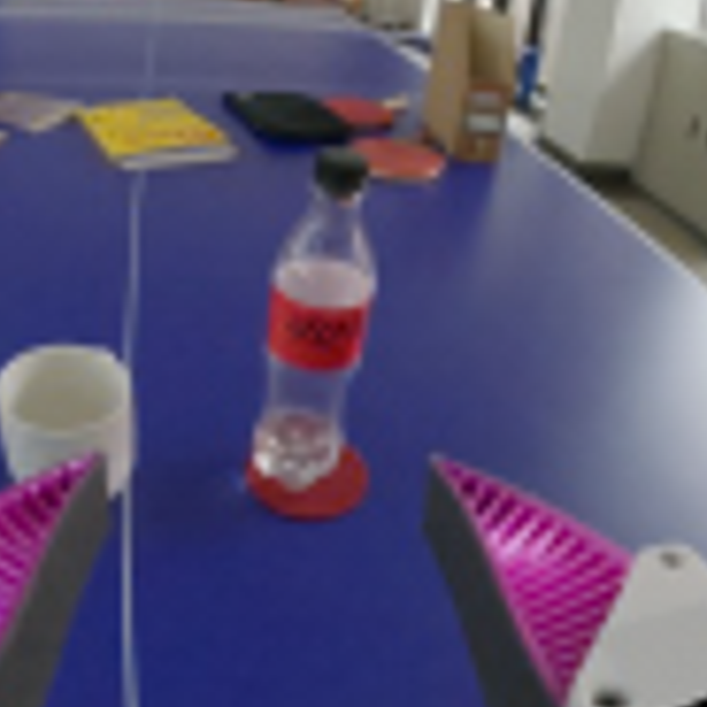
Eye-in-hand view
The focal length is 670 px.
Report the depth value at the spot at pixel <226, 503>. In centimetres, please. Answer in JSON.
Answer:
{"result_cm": 47}
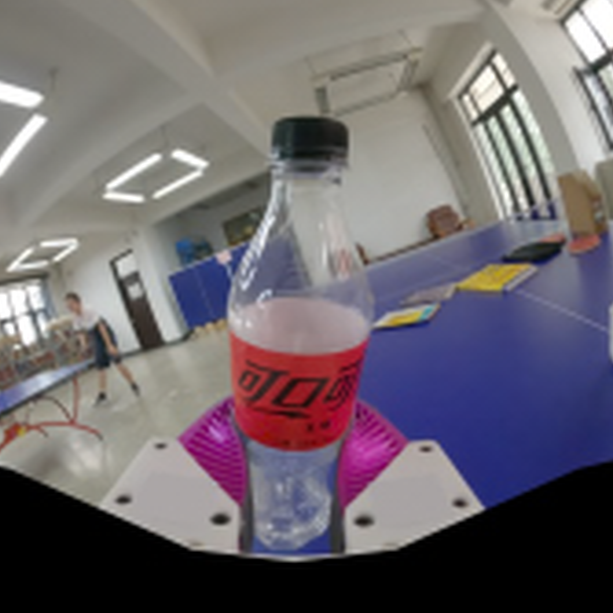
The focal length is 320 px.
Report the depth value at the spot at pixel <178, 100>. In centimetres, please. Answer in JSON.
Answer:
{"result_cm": 278}
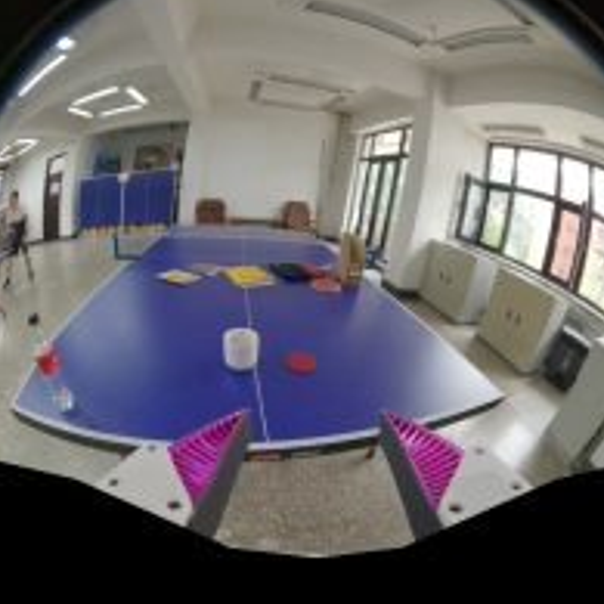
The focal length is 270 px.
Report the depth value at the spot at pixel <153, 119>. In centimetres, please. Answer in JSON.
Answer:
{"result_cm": 483}
